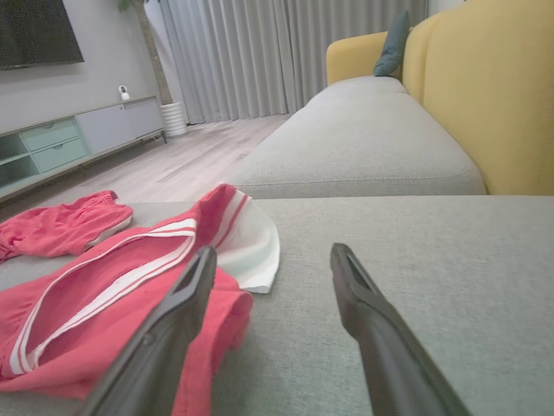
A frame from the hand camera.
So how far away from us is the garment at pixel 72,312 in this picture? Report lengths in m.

0.218 m

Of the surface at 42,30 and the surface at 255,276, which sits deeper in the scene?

the surface at 42,30

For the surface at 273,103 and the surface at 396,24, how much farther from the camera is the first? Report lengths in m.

1.764 m

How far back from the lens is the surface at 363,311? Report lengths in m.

0.076 m

